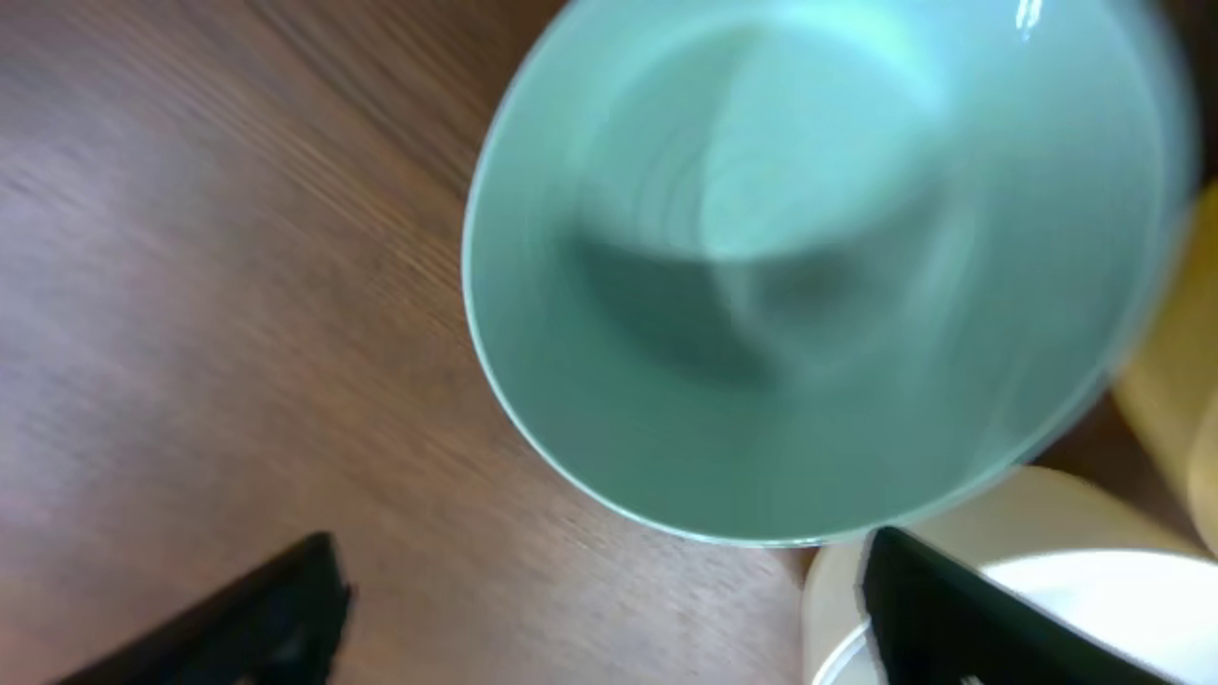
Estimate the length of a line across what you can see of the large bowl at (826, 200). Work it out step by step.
True span ≈ 13.3 cm
Edge pixels: (465, 272), (1165, 272)
Apparent span = 1165 - 465 = 700 px
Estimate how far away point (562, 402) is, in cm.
14.3
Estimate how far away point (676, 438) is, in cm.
15.8
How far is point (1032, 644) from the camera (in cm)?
6.1
